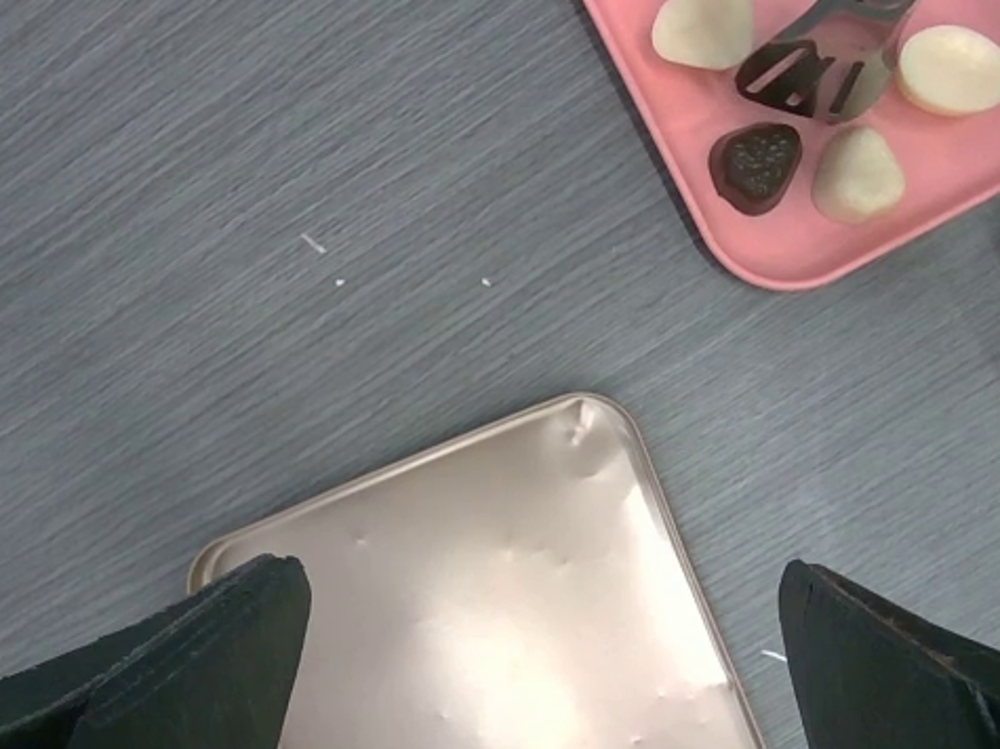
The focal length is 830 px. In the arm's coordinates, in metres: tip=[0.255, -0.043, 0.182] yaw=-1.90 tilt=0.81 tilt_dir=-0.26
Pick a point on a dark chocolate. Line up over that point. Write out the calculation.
Dark chocolate: at (752, 160)
Spot straight below the gripper: (575, 494)
Error right in the image ≈ 0.062 m
Error up in the image ≈ 0.117 m
Image right, in the arm's axes = (cos(yaw), sin(yaw)) = (cos(-1.90), sin(-1.90)) = (-0.323, -0.946)
Image up, in the arm's axes = (-sin(yaw), cos(yaw)) = (0.946, -0.323)
Move = error right × image right + error up × image up = 0.062 × (-0.323, -0.946) + 0.117 × (0.946, -0.323) = (0.091, -0.096) m
Goal = tip + move = (0.255, -0.043) + (0.091, -0.096) = (0.346, -0.139) m
Distance to move = √(0.091² + (-0.096)²) = 0.132 m
Lined up already (within 0.02 m)? 0.132 ≥ 0.02, so no
